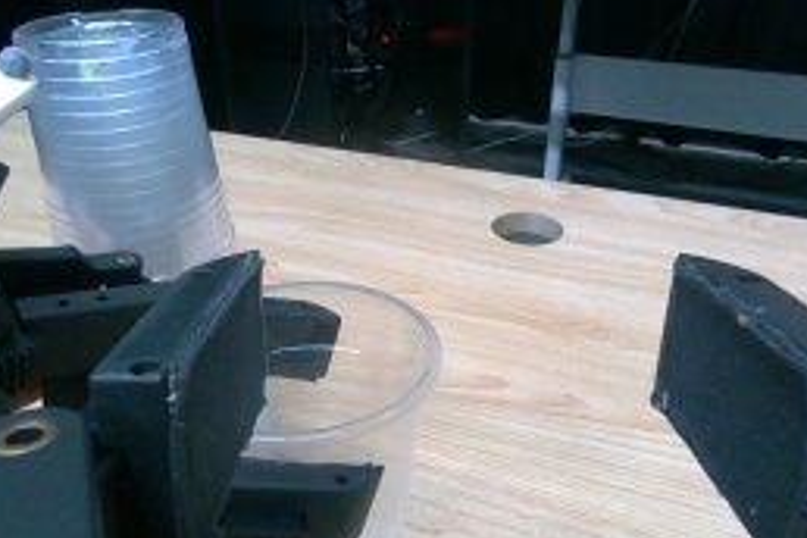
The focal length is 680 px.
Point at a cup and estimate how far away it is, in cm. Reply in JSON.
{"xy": [126, 164], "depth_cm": 20.5}
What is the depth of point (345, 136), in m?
1.944
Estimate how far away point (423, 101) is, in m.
2.315
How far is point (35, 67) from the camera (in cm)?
19.3
